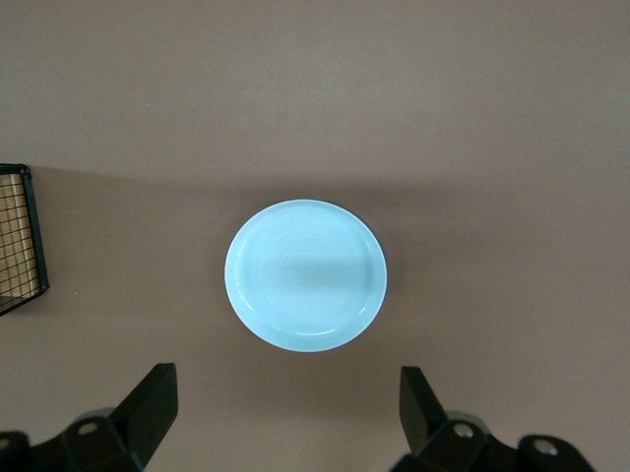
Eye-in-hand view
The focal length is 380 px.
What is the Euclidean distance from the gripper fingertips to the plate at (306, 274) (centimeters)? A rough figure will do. 29
